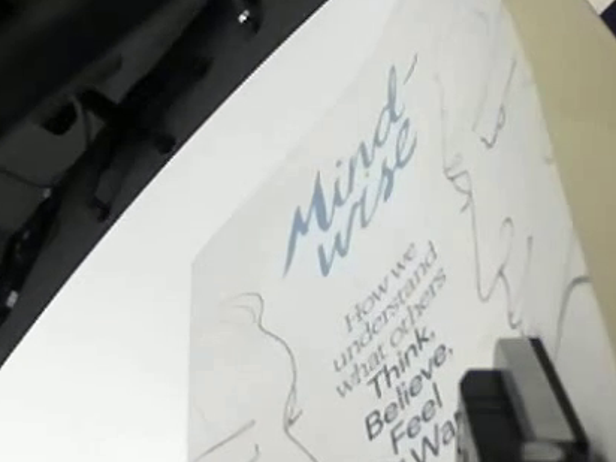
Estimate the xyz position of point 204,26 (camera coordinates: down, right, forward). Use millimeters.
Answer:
(-747, -376, 3805)

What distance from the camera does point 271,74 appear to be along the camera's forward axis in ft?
2.12

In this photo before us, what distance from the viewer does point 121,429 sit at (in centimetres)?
51.4

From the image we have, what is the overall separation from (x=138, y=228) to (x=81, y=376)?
0.380ft

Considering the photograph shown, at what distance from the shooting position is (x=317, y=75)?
1.926 ft

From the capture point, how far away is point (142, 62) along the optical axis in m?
4.01

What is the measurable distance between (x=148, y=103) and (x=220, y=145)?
319.0 cm

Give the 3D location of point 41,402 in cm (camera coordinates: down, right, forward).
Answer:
(10.6, -16.3, 62.9)

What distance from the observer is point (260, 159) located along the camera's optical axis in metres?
0.58

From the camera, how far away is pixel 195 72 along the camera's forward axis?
3.56m

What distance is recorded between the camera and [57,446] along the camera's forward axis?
56.9 centimetres

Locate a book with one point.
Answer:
(515, 248)

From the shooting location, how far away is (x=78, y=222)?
3679 mm
